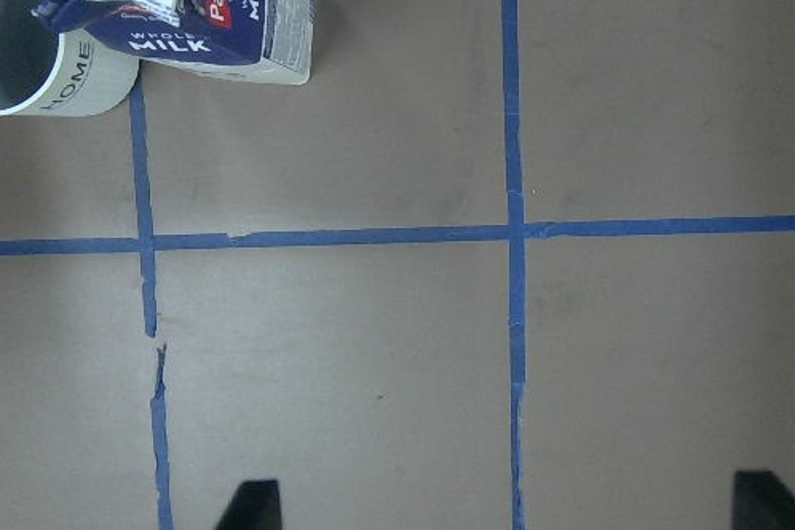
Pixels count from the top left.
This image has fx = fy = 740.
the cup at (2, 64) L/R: left
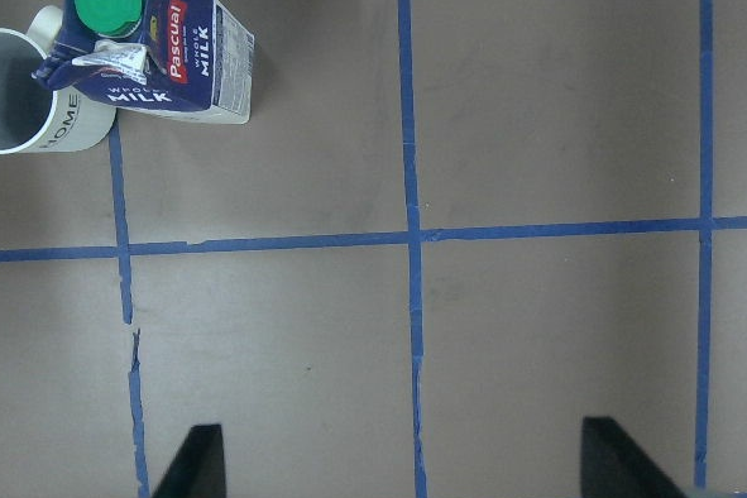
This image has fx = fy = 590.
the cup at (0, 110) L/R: left
